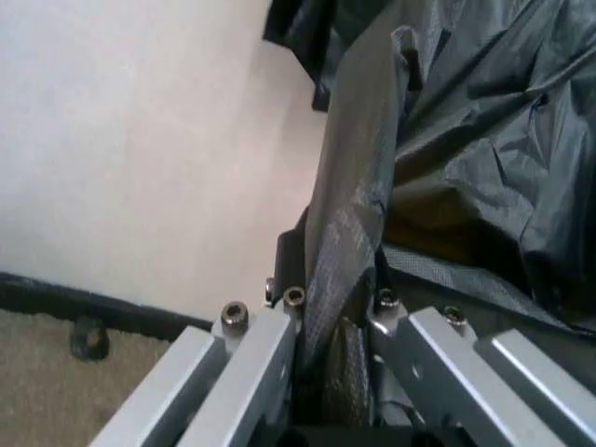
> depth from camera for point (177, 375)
6.8 centimetres.
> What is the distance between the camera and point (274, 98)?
Somewhere near 32.5 centimetres.
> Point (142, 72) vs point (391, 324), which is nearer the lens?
Point (391, 324) is the nearer one.
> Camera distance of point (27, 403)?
That's 36.7 centimetres.
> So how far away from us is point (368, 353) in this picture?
Roughly 9.3 centimetres.
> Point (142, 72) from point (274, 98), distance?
My estimate is 13.1 centimetres.
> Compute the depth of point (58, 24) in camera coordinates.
That's 26.2 centimetres.
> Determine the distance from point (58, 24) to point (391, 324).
That's roughly 33.1 centimetres.
